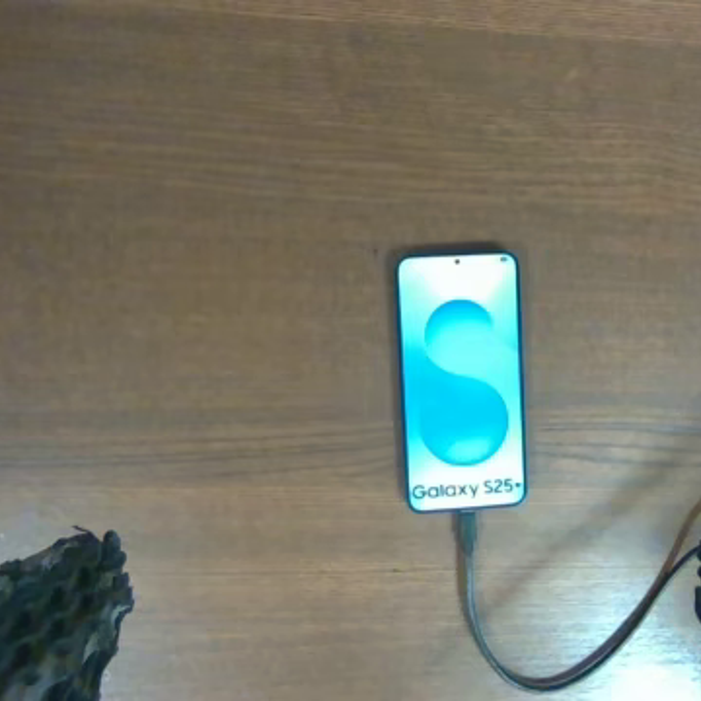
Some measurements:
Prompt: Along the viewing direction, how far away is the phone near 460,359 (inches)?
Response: 15.3 in

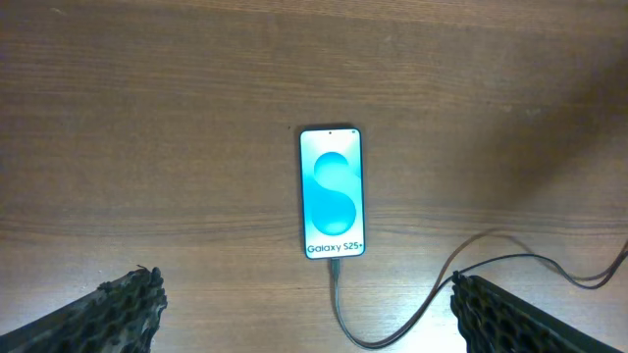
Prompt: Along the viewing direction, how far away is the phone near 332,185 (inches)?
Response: 15.3 in

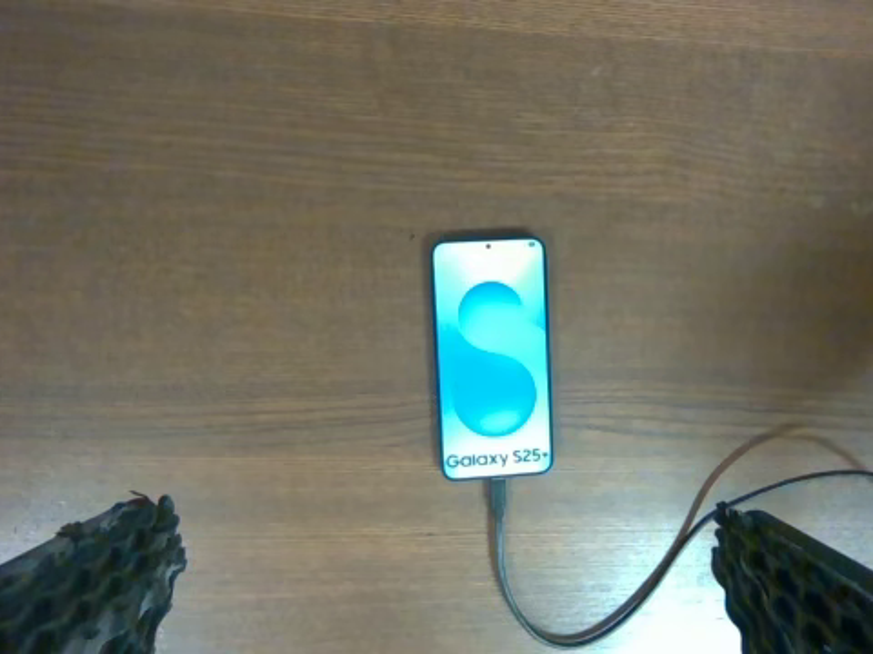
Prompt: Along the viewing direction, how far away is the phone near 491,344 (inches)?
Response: 15.3 in

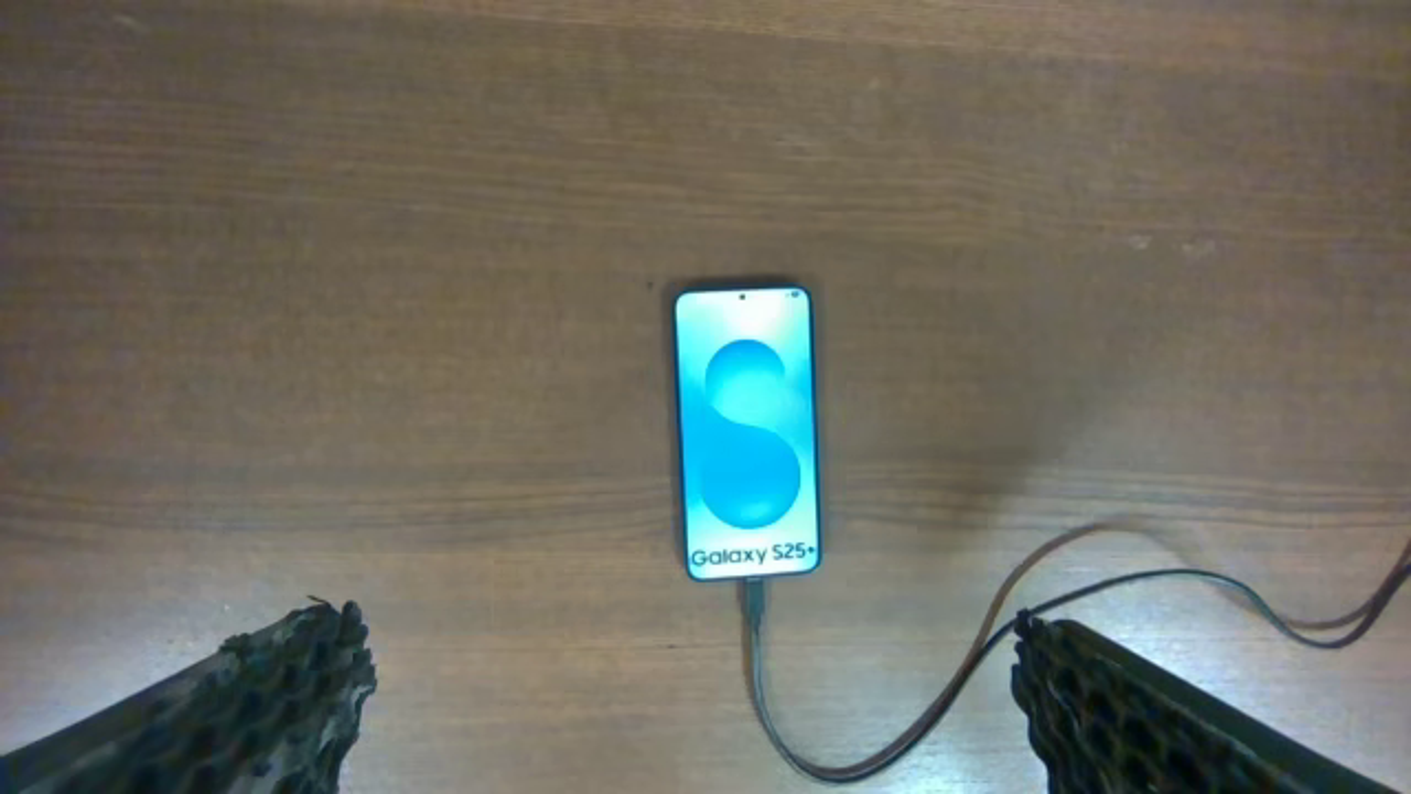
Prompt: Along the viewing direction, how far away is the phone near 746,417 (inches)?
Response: 15.3 in

